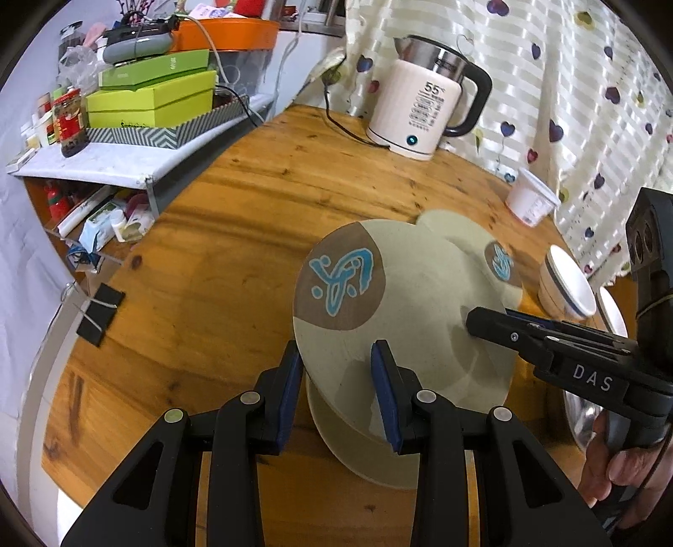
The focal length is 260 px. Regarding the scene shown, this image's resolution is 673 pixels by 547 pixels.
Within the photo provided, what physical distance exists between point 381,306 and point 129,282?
0.646 feet

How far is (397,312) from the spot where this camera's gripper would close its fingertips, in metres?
0.048

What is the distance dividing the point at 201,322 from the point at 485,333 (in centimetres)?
18.9

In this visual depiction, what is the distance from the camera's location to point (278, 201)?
0.850 ft

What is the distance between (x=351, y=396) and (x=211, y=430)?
6.5 cm

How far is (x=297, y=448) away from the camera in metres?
0.130

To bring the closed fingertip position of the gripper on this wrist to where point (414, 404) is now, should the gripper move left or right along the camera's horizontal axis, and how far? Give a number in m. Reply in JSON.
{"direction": "right", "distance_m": 0.026}

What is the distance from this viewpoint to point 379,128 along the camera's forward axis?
1.369 feet

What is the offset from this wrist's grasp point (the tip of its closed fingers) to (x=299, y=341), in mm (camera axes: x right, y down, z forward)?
(-16, -8, -16)

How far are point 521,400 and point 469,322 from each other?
0.415 ft

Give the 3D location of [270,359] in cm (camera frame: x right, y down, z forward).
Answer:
(-4.2, 5.1, 16.1)

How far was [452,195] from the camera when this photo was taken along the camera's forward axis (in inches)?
14.85

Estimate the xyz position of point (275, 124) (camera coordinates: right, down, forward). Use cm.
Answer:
(-10.7, -28.4, 39.7)

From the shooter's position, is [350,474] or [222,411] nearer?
[222,411]

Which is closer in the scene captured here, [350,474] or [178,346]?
[350,474]

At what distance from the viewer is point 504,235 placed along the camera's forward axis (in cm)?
35.1

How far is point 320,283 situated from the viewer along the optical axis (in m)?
0.136

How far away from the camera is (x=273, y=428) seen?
6.8cm

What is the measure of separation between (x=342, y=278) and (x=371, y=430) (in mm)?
83

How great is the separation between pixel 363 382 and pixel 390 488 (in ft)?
0.280

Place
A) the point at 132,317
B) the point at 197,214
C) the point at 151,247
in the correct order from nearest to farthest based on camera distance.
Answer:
the point at 132,317 < the point at 151,247 < the point at 197,214

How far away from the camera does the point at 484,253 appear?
27.9cm

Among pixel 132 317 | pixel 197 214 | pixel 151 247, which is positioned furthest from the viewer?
pixel 197 214

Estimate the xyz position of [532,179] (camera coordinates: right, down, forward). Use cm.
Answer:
(39.4, -20.5, 37.1)

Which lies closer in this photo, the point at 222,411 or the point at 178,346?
the point at 222,411

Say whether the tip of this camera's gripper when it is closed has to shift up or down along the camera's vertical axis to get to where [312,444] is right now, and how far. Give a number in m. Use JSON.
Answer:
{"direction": "down", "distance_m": 0.064}

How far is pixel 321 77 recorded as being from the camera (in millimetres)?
495
